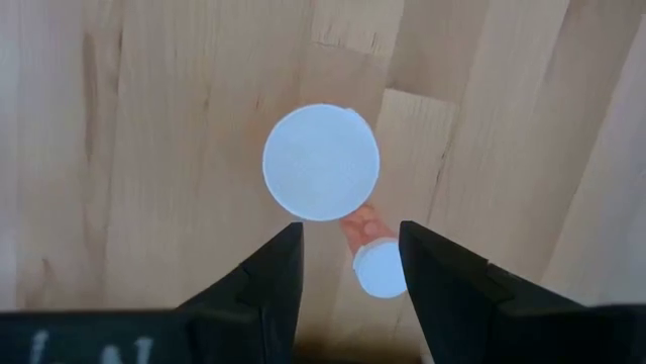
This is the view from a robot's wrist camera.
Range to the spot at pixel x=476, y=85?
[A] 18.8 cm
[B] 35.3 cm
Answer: A
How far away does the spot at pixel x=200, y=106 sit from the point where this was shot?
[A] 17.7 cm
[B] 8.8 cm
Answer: A
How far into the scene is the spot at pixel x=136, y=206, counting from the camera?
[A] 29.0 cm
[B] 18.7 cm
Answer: B
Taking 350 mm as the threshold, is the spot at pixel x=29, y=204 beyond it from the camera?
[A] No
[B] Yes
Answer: A
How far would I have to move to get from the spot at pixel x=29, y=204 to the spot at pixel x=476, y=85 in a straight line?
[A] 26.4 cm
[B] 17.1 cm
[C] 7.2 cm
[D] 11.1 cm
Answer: A
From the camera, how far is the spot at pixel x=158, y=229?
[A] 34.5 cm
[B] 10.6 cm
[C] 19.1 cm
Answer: C
